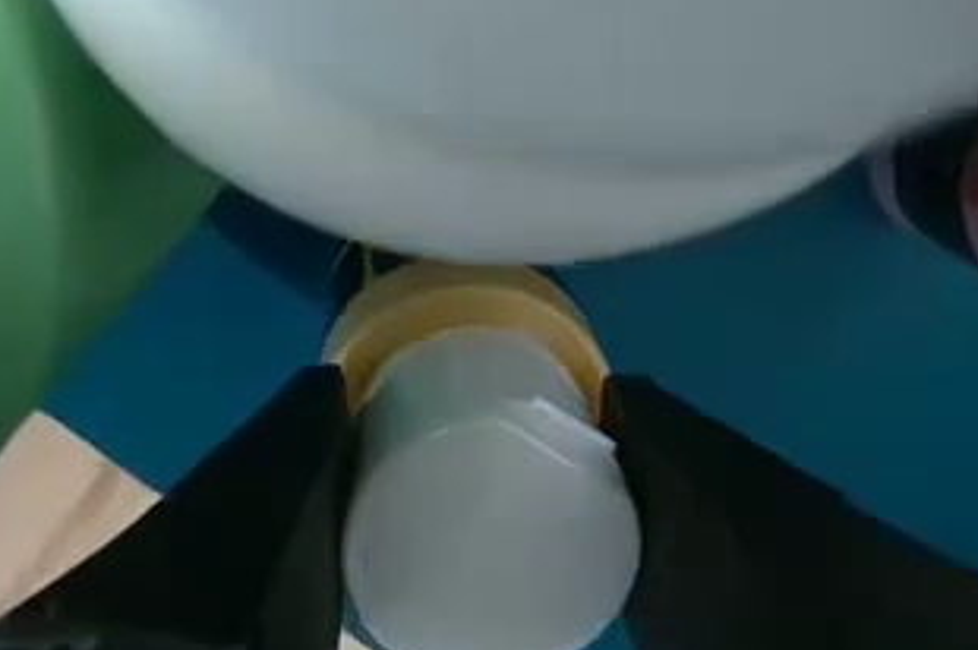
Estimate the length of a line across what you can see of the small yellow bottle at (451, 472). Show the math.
True span ≈ 2.3 cm
Edges: (357, 479), (615, 460)
Span in the image = √((615 - 357)² + (479 - 460)²) = 259 px
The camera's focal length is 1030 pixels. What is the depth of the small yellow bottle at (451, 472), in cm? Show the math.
Distance = focal length · true span / span in the image = 1030 · 2.3 / 259 = 9.1 cm
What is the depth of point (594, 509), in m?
0.089
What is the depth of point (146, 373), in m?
0.146
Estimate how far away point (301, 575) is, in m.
0.075
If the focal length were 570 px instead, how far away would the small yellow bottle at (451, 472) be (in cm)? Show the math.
Distance = focal length · true span / span in the image = 570 · 2.3 / 259 = 5.1 cm
